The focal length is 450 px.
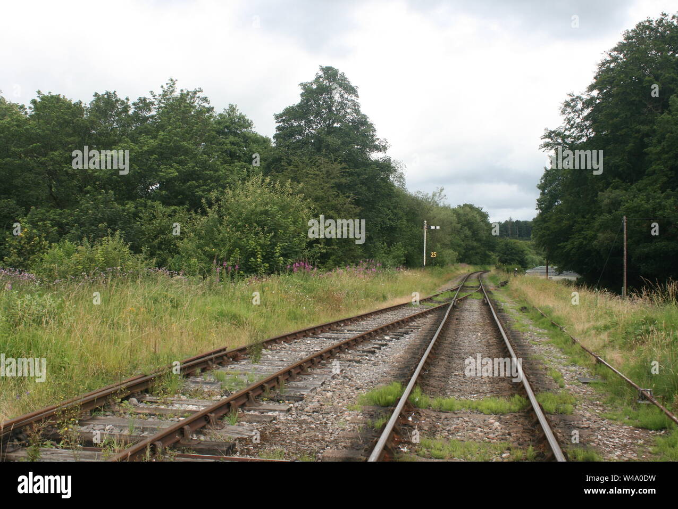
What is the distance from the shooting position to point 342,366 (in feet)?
26.7

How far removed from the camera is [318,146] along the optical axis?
35.1 meters

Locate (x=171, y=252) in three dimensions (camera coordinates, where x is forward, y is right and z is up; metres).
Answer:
(27.15, -10.08, 0.15)

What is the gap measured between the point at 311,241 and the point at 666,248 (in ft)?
62.6

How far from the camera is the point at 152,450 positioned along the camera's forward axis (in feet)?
13.0

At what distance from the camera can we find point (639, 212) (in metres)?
25.5

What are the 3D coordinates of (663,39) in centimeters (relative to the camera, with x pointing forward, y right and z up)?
(3035, 2169, 1435)

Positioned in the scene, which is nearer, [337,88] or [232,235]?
[232,235]

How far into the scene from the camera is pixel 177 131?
33156 mm

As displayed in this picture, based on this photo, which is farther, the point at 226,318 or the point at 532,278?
the point at 532,278

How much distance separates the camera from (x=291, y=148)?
1389 inches

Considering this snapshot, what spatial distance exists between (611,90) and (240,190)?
1124 inches

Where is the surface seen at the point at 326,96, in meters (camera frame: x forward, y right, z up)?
(36.15, -1.02, 12.65)

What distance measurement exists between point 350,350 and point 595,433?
5.25 m

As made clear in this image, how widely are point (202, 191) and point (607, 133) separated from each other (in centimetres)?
2911

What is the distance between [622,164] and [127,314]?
3251 cm

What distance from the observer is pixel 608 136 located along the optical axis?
32.1 metres

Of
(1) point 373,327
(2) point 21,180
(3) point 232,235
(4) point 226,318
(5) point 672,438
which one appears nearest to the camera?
(5) point 672,438

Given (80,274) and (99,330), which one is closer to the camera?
(99,330)

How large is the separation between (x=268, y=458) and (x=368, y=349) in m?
5.90

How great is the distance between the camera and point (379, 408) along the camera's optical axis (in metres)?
5.73

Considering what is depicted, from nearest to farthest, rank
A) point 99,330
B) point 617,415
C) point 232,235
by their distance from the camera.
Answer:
point 617,415 < point 99,330 < point 232,235

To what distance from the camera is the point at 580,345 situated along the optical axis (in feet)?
33.7
